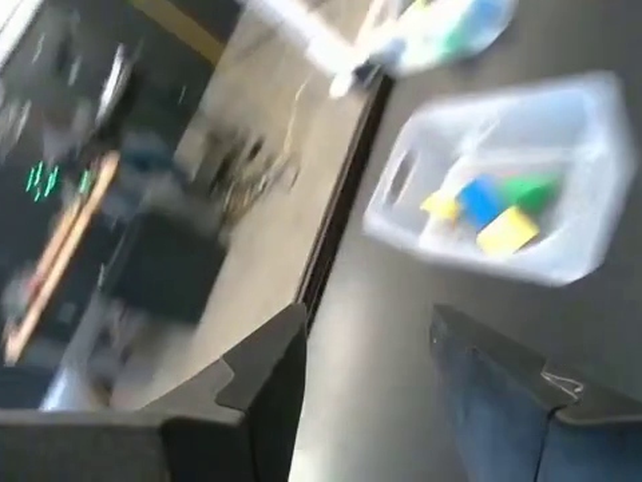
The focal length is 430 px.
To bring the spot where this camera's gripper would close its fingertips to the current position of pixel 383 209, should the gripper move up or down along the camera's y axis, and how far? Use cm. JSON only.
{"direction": "up", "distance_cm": 5.3}

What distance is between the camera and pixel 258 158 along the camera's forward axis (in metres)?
3.141

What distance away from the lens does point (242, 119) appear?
12.158 feet

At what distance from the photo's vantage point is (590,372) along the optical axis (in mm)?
303

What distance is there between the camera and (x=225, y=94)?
3.902m

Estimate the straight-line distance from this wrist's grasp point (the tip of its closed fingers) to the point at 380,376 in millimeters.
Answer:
349

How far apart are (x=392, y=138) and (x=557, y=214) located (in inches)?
10.97

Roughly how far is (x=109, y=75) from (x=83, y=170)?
0.688m

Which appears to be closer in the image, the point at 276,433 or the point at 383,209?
the point at 276,433

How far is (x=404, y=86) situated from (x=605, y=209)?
1.208 feet

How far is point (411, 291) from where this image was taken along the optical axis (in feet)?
1.498

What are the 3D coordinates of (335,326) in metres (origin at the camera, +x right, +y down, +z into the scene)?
(0.017, 0.101, 0.516)

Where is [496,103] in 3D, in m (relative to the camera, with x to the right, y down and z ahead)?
(0.150, -0.117, 0.367)

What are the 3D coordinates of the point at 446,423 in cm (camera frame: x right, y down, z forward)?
(10.7, 15.6, 36.4)

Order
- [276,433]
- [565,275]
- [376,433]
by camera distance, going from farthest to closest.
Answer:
[376,433] → [565,275] → [276,433]

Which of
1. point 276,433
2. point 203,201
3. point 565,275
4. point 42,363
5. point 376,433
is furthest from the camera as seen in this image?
point 203,201

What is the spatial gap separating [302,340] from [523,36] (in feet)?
1.768

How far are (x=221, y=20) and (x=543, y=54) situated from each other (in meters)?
4.018

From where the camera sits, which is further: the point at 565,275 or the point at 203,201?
the point at 203,201

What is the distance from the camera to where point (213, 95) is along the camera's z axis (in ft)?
12.629

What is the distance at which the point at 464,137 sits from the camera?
0.404m

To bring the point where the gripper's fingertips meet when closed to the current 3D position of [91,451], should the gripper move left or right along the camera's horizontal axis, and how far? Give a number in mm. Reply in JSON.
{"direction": "left", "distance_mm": 31}

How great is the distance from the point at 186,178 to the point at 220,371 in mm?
3464

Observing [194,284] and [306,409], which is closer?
[306,409]

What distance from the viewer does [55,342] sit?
2708 mm

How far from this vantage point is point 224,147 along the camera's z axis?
3.433 meters

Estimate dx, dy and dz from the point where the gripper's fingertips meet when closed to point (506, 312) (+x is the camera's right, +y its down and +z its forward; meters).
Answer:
(0.147, 0.041, 0.259)
